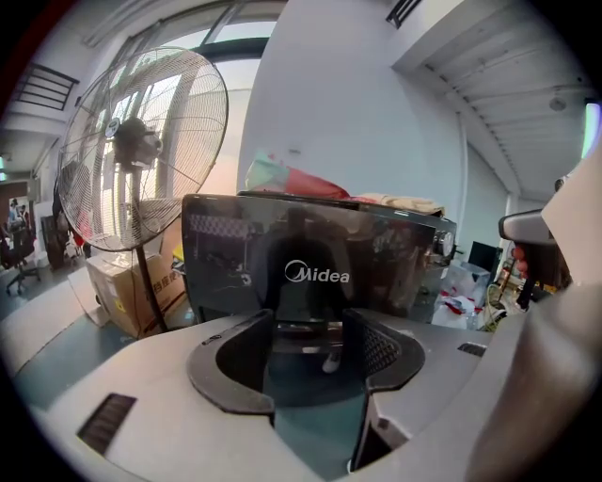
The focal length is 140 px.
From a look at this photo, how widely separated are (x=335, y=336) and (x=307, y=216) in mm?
91

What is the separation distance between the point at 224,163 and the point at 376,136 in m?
1.334

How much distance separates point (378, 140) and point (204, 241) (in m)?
1.326

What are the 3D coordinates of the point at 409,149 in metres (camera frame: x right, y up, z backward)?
(0.938, 0.812, -0.962)

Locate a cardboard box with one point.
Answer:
[132, 283]

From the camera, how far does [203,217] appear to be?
0.077 m

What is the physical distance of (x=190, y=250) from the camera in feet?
0.262

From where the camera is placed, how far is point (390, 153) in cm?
95.6

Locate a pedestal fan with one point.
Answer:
(142, 142)

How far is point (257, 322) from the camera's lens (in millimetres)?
71

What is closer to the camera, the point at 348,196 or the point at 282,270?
the point at 282,270

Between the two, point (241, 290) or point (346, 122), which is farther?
point (346, 122)

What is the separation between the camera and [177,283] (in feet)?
2.811

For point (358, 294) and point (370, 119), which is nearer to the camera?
point (358, 294)

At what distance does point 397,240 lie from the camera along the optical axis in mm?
92

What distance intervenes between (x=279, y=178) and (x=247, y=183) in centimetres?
5.6

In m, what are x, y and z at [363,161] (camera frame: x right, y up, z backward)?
(0.449, 0.596, -0.947)

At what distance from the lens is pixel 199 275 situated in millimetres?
83

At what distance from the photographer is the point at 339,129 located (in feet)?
2.838
